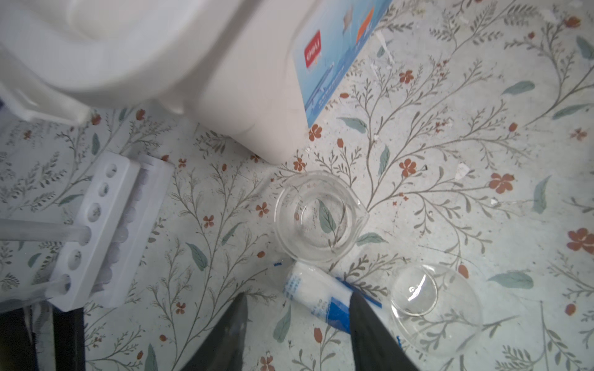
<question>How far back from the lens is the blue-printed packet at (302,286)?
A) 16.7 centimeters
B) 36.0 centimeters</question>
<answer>A</answer>
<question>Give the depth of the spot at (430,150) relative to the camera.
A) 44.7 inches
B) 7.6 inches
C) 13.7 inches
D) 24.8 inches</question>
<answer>B</answer>
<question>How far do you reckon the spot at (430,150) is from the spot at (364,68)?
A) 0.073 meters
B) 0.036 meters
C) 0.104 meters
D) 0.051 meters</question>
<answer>C</answer>
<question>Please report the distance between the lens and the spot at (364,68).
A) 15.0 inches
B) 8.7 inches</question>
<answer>B</answer>
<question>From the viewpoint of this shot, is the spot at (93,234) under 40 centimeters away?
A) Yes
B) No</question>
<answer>A</answer>
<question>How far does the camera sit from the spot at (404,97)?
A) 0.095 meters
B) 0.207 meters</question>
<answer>B</answer>
